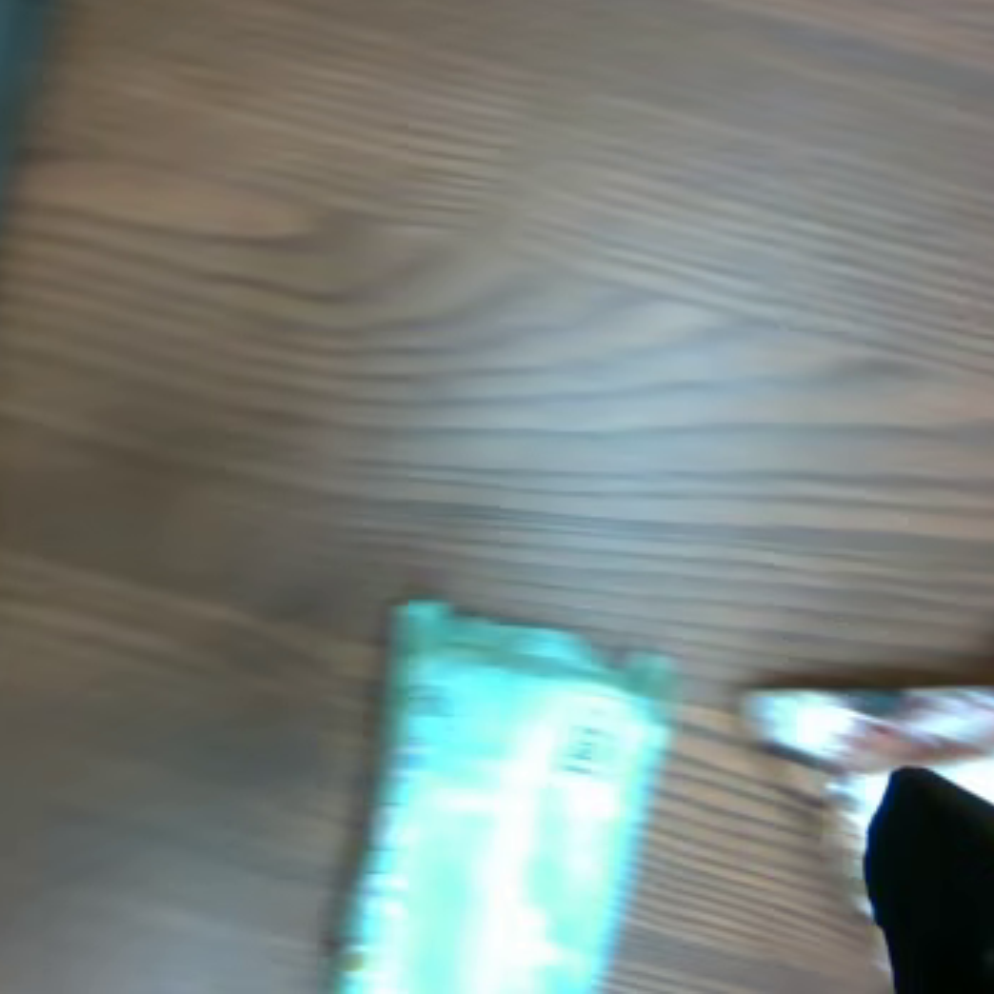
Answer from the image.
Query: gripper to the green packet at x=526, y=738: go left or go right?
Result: right
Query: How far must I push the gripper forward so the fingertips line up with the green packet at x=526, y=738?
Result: approx. 13.3 cm
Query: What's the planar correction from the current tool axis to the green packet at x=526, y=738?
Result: 3.3 cm right, then 10.8 cm down
